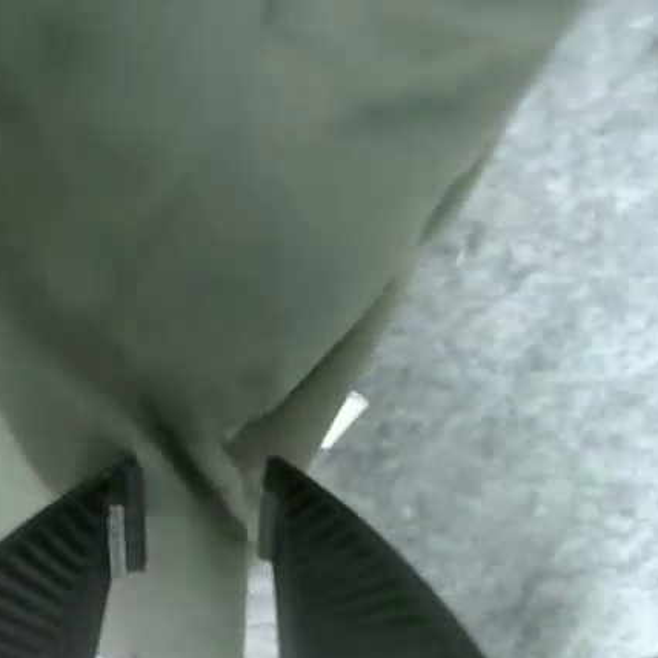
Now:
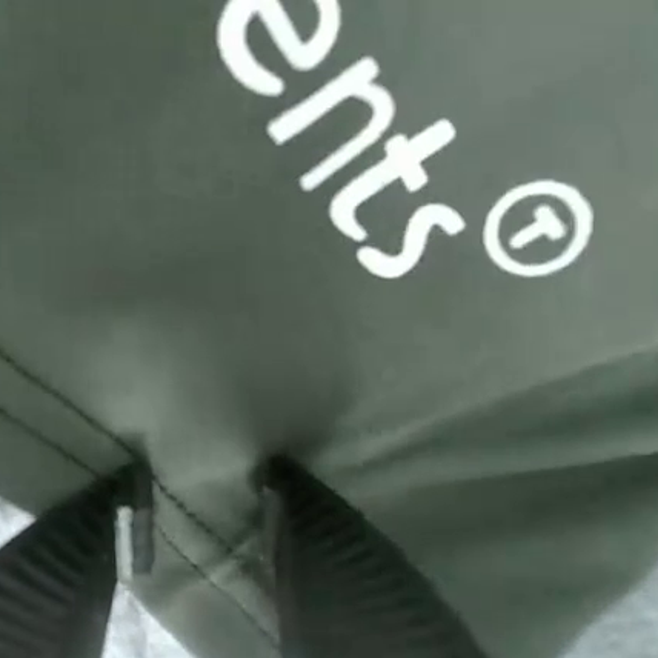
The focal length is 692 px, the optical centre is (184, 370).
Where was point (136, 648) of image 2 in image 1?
out of view
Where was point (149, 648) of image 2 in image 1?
out of view
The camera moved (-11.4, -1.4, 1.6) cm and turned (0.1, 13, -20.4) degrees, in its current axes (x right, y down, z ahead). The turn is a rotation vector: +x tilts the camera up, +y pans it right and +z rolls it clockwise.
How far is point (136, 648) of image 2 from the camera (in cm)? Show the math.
In image 1: out of view, so can't triangulate
Depth by eye ≈ 14.6 cm
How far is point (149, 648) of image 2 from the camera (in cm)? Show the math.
In image 1: out of view, so can't triangulate
Depth by eye ≈ 14.6 cm
